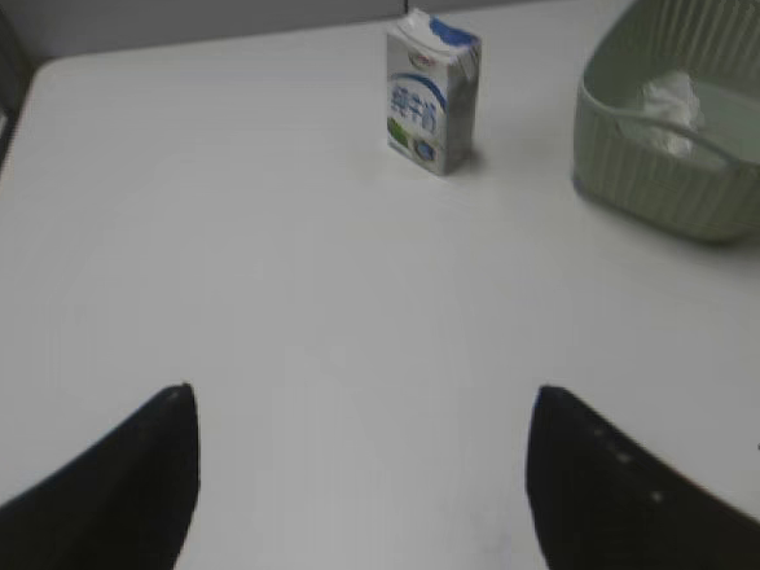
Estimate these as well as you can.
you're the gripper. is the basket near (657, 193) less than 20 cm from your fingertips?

no

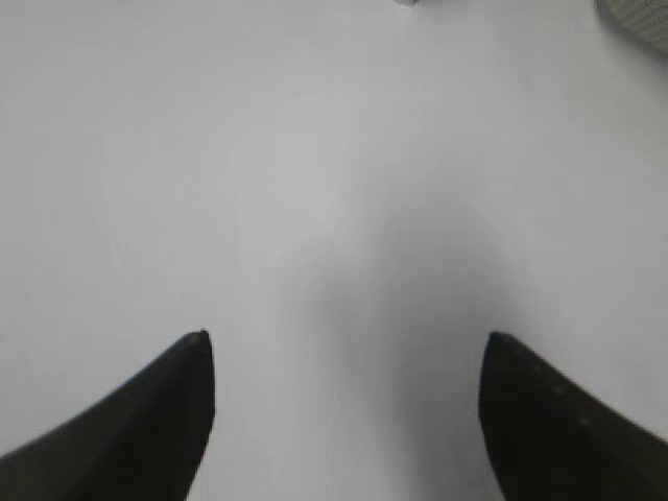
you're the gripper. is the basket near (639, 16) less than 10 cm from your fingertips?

no

